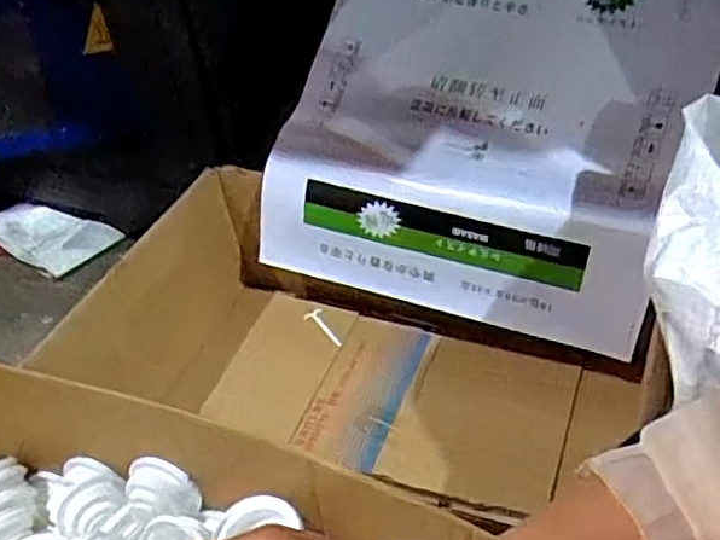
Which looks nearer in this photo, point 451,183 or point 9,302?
point 451,183

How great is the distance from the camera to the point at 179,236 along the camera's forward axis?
1171 mm

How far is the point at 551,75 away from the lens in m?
1.25

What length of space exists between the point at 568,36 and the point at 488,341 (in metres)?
0.49

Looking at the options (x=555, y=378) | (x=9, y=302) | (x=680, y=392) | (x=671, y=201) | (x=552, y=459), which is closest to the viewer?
(x=680, y=392)

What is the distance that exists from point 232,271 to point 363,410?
0.33m

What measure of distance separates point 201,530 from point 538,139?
0.69 m

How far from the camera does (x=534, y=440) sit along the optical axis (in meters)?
0.99

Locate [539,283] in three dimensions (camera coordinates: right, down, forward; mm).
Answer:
(248, 19, 1011)

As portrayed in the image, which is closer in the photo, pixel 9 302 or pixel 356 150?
pixel 356 150

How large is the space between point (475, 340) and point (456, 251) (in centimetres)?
16.8

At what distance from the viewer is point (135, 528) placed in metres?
0.72

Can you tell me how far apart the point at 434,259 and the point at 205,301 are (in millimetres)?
422

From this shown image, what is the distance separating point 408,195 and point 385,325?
0.810 ft

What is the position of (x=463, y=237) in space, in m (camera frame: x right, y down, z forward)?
(0.144, -0.045, 1.020)

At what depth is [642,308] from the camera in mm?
963

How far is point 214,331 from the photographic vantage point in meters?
1.28

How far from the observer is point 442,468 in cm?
97.2

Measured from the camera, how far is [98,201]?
146.6 cm

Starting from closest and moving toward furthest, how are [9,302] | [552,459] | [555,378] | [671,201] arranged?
[671,201] → [552,459] → [555,378] → [9,302]

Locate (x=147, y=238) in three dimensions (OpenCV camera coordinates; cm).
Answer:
(-33.5, -4.9, 116.5)

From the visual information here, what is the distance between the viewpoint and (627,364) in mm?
1000
